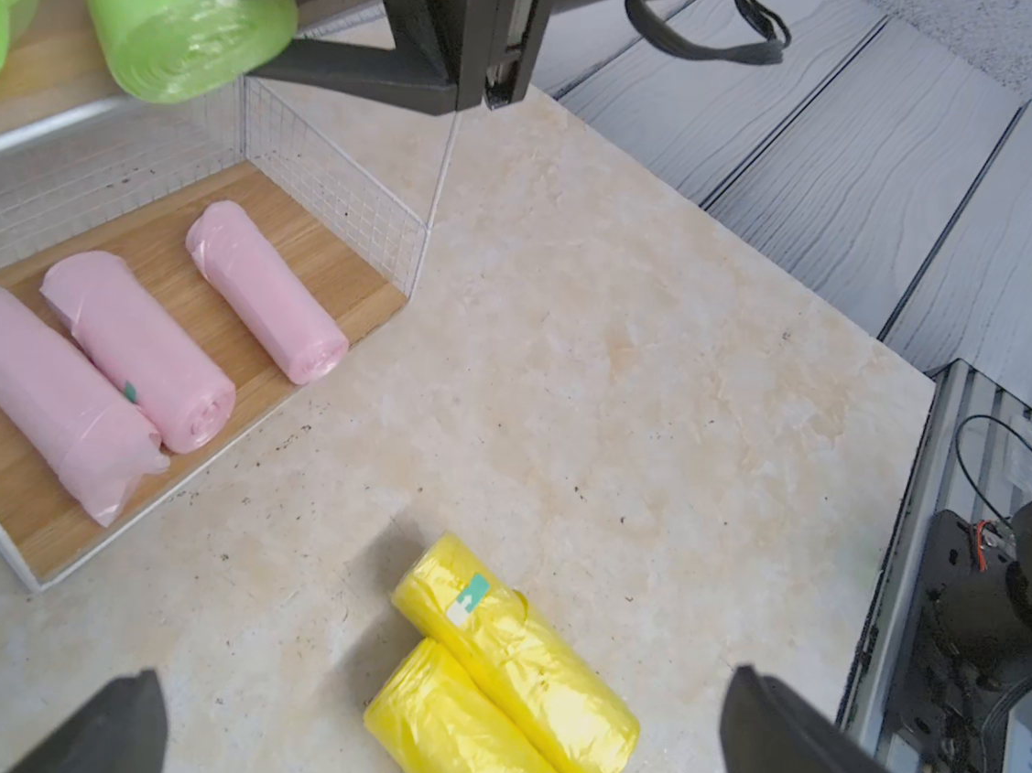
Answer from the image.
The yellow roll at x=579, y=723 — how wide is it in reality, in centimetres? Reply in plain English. I'd put it at 4.5 centimeters.
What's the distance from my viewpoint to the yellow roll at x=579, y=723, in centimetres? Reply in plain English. 30.4 centimeters, roughly.
